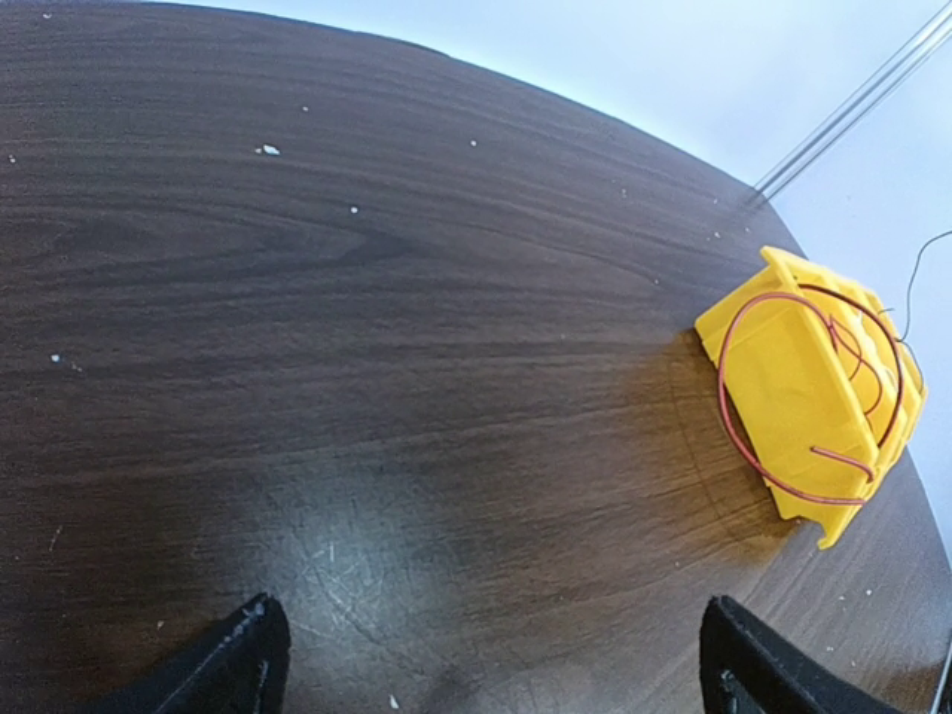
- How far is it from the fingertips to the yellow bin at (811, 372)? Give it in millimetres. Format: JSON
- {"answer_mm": 249}
